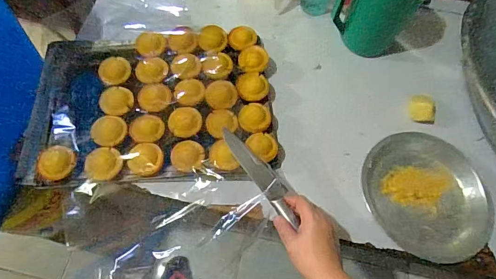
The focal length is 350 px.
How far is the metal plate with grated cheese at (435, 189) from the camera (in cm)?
67.2
